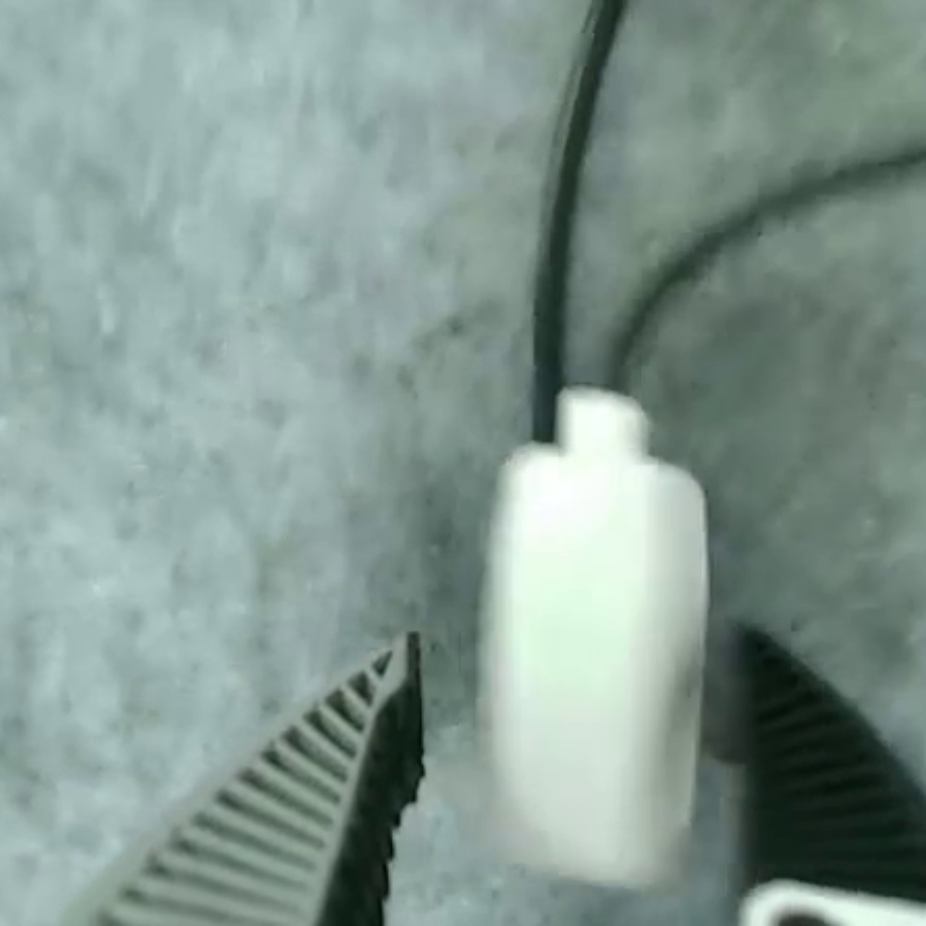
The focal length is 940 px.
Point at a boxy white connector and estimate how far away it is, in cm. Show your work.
Pixel: (596, 590)
Edge pixels: (578, 877), (609, 392)
Apparent span = √((609 − 578)² + (877 − 392)²) = 486 px
Real span ≈ 5.8 cm
Depth = focal length × real span / apparent span = 940 × 5.8 / 486 = 11.2 cm
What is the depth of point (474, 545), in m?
0.133
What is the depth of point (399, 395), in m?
0.131
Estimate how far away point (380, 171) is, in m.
0.128
